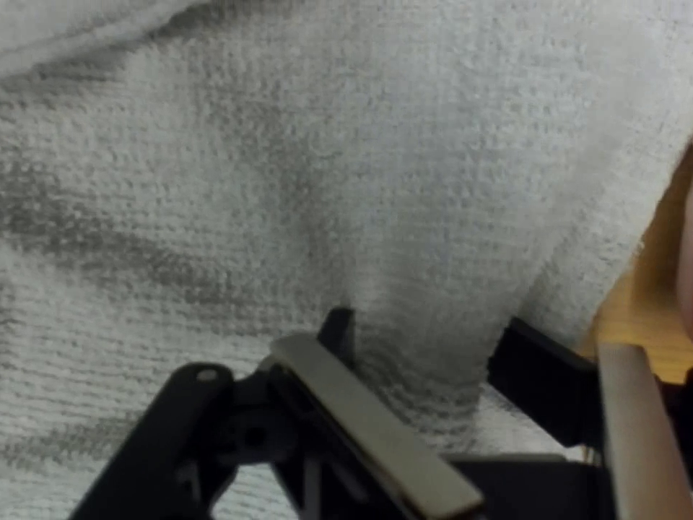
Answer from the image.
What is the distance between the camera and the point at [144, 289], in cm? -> 15.1 cm
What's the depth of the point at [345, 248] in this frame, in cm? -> 14.8 cm
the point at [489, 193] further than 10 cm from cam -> yes
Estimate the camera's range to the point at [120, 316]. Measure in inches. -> 6.0 in
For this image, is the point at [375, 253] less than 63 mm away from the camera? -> no
